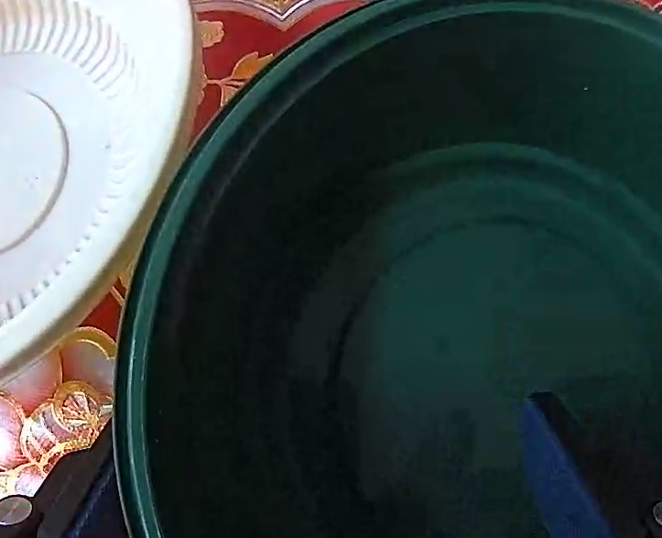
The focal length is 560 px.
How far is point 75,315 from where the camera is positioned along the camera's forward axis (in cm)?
9.5

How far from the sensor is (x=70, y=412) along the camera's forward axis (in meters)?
0.132

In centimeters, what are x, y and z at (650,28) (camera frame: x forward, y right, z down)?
(10.6, 7.3, -5.5)

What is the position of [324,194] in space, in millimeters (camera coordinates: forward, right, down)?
(129, -1, -17)

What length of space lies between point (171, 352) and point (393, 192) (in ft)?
0.252

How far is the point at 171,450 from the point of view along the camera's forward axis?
8.6 cm

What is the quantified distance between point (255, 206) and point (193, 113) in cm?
2.4

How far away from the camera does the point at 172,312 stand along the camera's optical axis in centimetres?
8.5

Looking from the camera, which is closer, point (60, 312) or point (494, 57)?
point (60, 312)

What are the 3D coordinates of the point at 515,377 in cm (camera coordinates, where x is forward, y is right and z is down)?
(14.0, 4.8, 2.8)

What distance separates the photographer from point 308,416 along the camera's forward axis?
0.431 ft

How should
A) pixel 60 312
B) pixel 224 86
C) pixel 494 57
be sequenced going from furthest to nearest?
pixel 224 86 > pixel 494 57 > pixel 60 312

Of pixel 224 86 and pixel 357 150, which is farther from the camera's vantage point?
pixel 224 86

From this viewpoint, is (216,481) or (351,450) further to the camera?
(351,450)

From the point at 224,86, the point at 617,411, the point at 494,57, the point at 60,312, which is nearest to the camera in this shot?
the point at 60,312

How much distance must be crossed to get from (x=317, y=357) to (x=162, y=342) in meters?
0.058

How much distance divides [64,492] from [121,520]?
0.014 m

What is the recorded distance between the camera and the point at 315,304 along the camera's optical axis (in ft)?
0.450

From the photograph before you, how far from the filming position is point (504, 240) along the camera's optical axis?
0.146 metres

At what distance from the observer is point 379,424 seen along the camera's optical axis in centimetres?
13.5

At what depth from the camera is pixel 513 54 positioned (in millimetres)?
115

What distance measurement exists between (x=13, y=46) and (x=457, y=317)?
16.0 centimetres

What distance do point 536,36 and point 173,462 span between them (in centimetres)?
11.1
